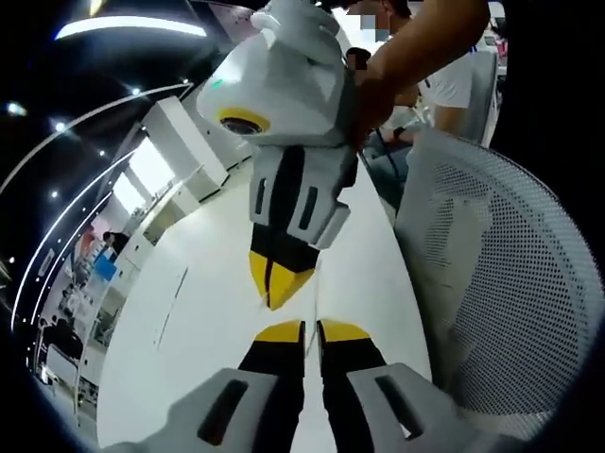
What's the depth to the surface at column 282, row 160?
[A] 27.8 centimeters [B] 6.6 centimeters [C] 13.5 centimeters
[C]
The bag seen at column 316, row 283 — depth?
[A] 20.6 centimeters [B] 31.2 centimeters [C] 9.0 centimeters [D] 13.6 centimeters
[B]
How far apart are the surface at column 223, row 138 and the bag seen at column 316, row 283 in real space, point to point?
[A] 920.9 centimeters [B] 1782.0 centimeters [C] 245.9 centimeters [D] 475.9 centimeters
[D]
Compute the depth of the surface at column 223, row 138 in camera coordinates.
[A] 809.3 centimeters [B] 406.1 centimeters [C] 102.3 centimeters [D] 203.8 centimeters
[B]
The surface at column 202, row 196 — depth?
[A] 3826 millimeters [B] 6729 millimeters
[A]
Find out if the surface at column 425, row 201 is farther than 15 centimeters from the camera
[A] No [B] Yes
[B]
